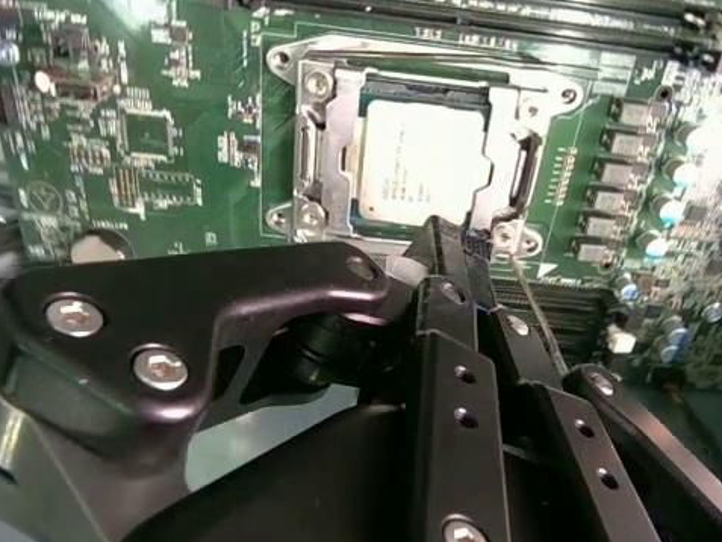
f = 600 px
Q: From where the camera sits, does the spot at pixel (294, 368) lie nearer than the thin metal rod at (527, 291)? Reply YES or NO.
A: YES
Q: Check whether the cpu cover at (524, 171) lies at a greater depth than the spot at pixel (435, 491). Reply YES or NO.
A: YES
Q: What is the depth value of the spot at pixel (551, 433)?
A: 89 millimetres
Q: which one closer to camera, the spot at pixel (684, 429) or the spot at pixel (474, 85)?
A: The spot at pixel (474, 85)
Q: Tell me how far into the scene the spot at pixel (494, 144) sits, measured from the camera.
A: 197 millimetres
